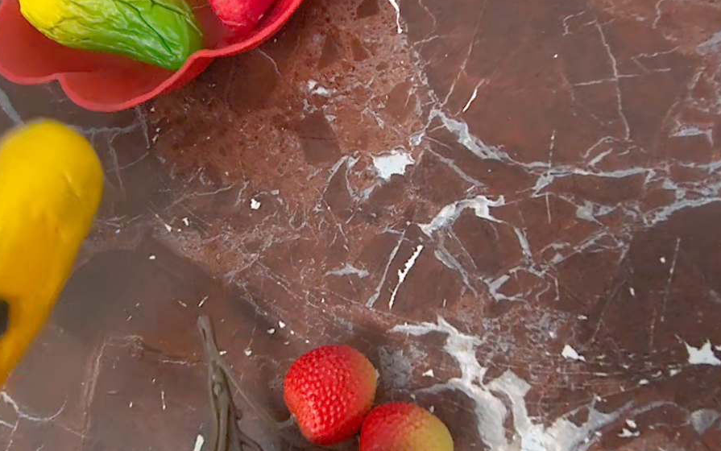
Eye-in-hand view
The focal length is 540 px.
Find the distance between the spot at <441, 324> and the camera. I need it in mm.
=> Close to 256 mm.
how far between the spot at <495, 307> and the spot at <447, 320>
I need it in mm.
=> Around 23 mm, point to point.
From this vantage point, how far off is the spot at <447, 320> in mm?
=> Roughly 256 mm from the viewpoint.
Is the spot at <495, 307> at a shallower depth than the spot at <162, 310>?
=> Yes
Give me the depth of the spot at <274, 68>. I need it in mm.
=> 327 mm, roughly.
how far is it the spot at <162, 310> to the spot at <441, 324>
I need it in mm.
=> I'd say 149 mm.
